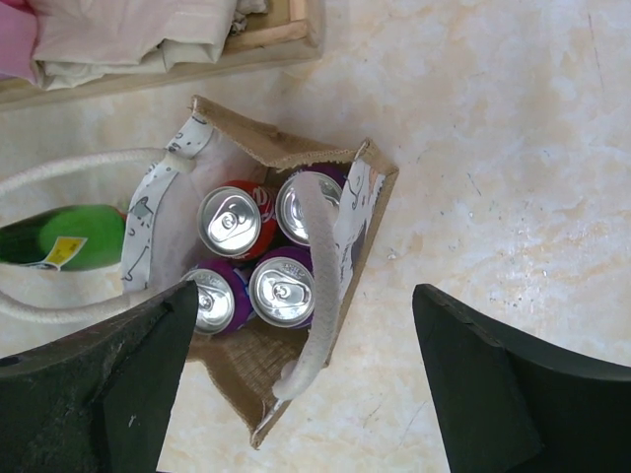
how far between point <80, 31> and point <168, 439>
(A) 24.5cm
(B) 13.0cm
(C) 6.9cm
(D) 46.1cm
(D)

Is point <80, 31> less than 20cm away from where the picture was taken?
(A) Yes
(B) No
(B)

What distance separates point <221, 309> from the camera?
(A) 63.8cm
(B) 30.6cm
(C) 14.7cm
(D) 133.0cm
(B)

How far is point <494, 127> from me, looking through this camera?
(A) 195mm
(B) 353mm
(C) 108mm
(B)

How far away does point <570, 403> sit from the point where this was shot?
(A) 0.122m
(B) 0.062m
(B)

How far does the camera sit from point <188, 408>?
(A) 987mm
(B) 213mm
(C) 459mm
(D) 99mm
(C)

